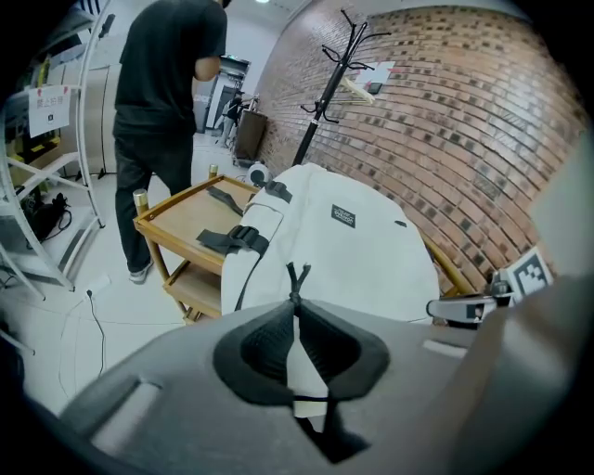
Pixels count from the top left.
Q1. Is distance camera to the spot at pixel (287, 166) smaller than 2800 mm?
A) No B) Yes
A1. B

Q2. What depth does the camera see the spot at pixel (349, 299) at?
A) 75 mm B) 153 mm
A2. B

Q3. What's the range from the camera to the spot at pixel (290, 210)?
A) 231 mm B) 99 mm C) 151 mm
A3. A

Q4. distance from the spot at pixel (176, 215) to the spot at pixel (376, 155)?
A) 929 mm B) 545 mm C) 1583 mm
A4. A

